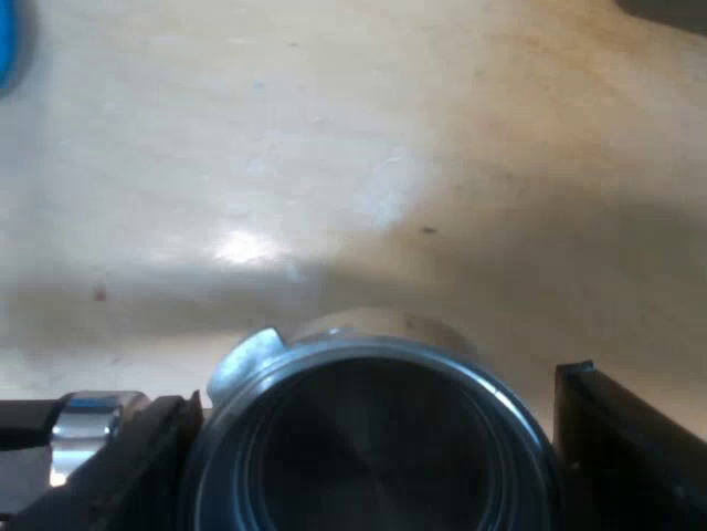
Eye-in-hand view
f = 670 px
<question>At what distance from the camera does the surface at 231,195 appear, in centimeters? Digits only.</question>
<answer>19.8</answer>
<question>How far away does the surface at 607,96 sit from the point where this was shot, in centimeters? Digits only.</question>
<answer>17.6</answer>
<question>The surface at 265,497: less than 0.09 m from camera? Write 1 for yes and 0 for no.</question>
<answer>0</answer>
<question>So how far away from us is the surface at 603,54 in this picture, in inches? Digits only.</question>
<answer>6.8</answer>
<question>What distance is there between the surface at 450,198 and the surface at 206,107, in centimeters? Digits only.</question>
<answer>7.4</answer>
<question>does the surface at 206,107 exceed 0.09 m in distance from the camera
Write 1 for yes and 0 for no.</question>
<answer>1</answer>
